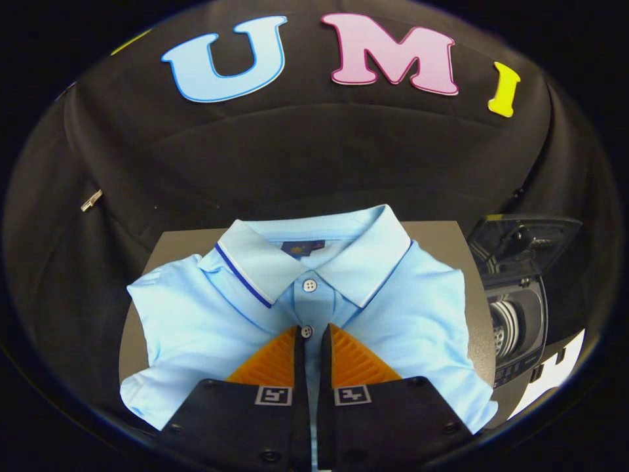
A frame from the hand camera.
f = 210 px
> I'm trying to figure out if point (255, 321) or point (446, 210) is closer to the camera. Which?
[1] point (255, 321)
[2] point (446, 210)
1
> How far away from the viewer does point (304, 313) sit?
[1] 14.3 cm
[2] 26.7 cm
1
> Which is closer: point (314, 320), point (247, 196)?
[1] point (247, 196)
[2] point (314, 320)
2
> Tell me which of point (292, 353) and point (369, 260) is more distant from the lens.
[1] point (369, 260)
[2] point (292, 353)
1
